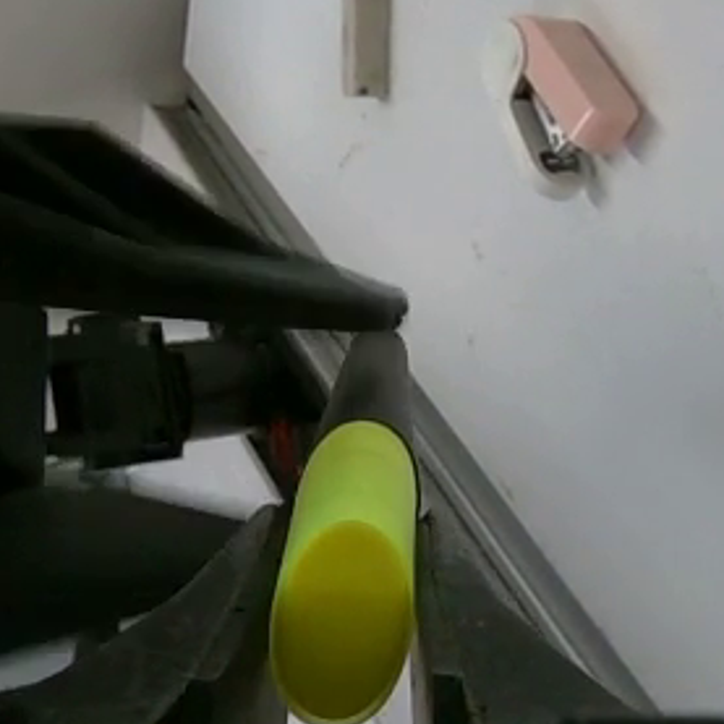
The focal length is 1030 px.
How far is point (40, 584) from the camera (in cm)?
15.9
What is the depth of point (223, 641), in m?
0.094
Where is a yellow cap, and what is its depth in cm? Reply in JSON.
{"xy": [346, 573], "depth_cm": 11.1}
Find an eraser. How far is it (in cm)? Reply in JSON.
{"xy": [367, 40], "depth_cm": 48.1}
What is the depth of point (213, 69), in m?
0.697
